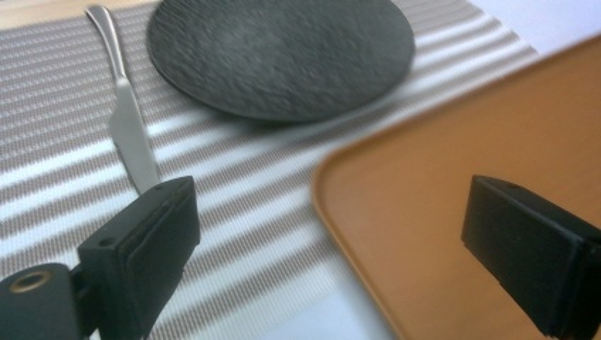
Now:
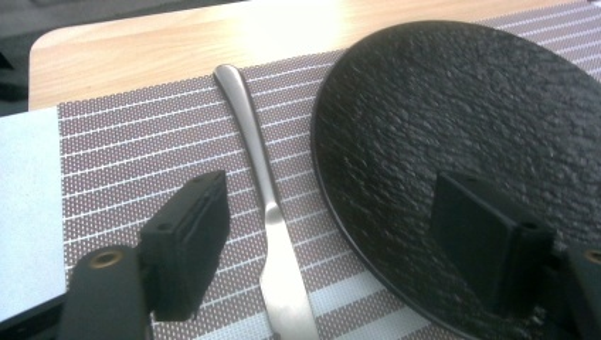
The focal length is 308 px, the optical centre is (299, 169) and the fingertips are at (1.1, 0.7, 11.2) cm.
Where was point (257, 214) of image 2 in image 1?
[111, 88]
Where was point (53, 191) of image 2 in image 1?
out of view
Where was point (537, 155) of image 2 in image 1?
[330, 35]
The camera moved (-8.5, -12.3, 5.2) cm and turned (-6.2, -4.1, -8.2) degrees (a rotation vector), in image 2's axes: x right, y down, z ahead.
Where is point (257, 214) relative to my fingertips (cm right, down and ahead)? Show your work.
Same point in image 1: (111, 88)
Lens distortion: small
Corrected for the turn = (111, 88) rotated by (6.2, 4.1, 8.2) degrees = (149, 30)
Disparity in y = 30 − 214 = -184 px
Pixels from centre = 30 − 169 = -139 px
Depth = (focal length × move down − pixels from centre × move ahead) ÷ disparity = (308 × (-12.3) − (-139) × 5.2) ÷ (-184) = (-3788.4 − (-722.8)) ÷ (-184) = -3065.6 ÷ (-184) = 16.7 cm
Right of the camera = (x − centre x) × depth ÷ focal length = (257 − 299) × 16.7 ÷ 308 = -2.3 cm
Down from the camera = (y − centre y) × depth ÷ focal length = (214 − 169) × 16.7 ÷ 308 = 2.4 cm
Offset = (right, down, depth) − fingertips = (-2.3, 2.4, 16.7) − (1.1, 0.7, 11.2) = (-3.4, 1.7, 5.5) cm
Would closing now pinch that exact spot? no
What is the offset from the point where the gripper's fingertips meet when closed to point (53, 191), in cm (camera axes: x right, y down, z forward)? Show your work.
Same point in image 1: out of view, so can't triangulate
Depth by eye ≈ 16.0 cm
Right of the camera = (x − centre x) × depth ÷ focal length = (53 − 299) × 16.0 ÷ 308 = -12.8 cm
Down from the camera = (y − centre y) × depth ÷ focal length = (191 − 169) × 16.0 ÷ 308 = 1.1 cm
Offset = (right, down, depth) − fingertips = (-12.8, 1.1, 16.0) − (1.1, 0.7, 11.2) = (-13.9, 0.4, 4.8) cm
Would closing now pinch that exact spot? no
